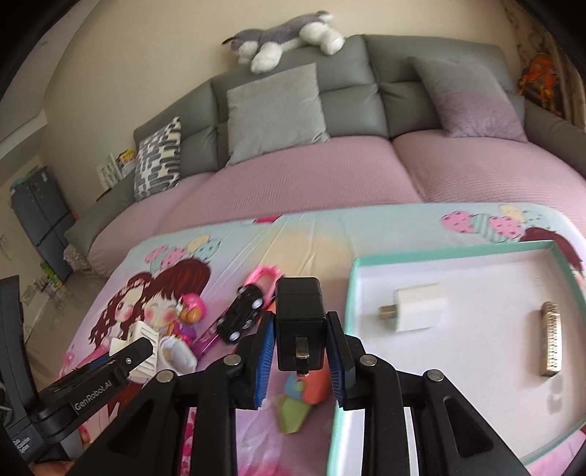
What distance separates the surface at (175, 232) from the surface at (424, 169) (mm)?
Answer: 638 millimetres
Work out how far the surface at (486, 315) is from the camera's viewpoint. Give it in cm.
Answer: 16.0 centimetres
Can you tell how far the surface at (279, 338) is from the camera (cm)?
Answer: 10.9 centimetres
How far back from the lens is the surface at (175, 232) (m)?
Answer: 0.516 metres
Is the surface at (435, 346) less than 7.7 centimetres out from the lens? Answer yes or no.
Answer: no
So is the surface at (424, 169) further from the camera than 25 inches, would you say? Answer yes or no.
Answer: no
